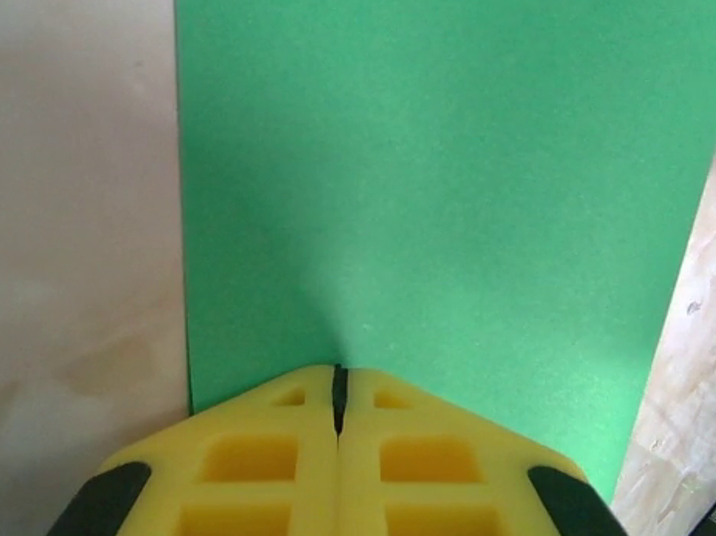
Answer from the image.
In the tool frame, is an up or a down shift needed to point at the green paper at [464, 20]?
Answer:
Up.
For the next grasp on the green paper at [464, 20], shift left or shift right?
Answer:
Right.
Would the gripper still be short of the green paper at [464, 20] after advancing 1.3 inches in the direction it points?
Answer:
Nope.
